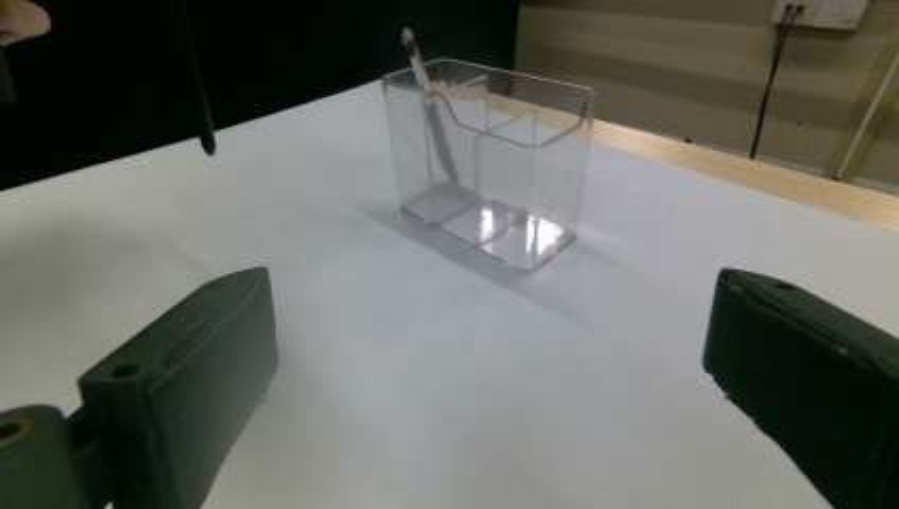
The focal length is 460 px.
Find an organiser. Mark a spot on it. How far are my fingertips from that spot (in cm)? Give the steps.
Where the fingertips would meet: at (485, 280), depth ~ 11.2 cm
Organiser: at (509, 121), depth ~ 29.7 cm
Ahead = object depth - fingertip depth = 29.7 - 11.2 = 18.5 cm
Right of the fingertips ~ 3.0 cm
Down from the fingertips ~ -9.2 cm
Straight-line distance = sqrt(ahead**2 + right**2 + down**2) = sqrt(18.5**2 + 3.0**2 + (-9.2)**2) = 20.9 cm
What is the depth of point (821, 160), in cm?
120.9
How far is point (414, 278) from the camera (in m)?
0.291
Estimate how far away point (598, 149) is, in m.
0.421
